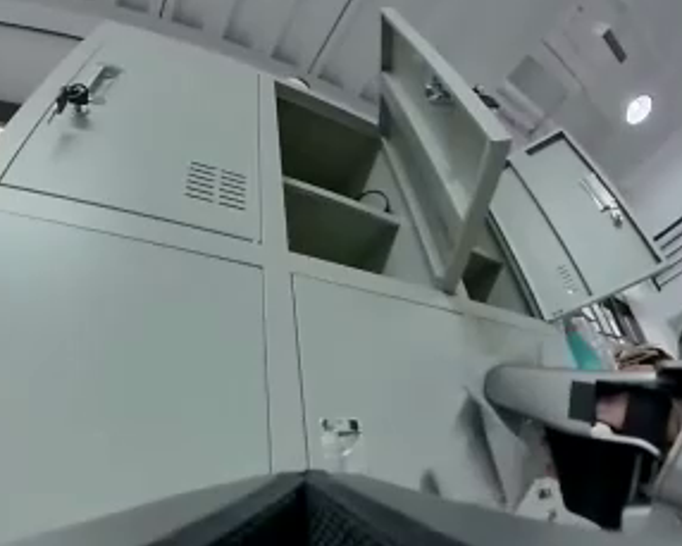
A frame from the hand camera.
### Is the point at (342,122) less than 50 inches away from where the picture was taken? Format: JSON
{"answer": true}

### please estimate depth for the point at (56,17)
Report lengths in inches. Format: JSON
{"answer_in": 39.9}

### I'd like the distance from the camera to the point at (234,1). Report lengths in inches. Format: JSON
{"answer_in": 52.5}

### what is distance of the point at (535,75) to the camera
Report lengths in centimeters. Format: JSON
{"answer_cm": 386.1}

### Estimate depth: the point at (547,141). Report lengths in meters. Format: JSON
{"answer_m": 0.822}

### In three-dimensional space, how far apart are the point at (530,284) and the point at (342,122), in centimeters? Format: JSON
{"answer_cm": 50.4}

